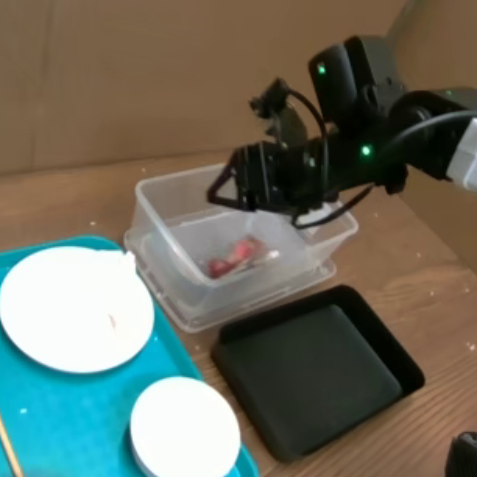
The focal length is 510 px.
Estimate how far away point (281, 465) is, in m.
0.596
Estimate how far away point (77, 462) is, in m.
0.519
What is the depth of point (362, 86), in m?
0.444
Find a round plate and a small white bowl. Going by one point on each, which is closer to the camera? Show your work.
Round plate: at (77, 312), depth ≈ 62.7 cm
Small white bowl: at (184, 426), depth ≈ 54.3 cm
Depths: 54.3 < 62.7
Answer: small white bowl
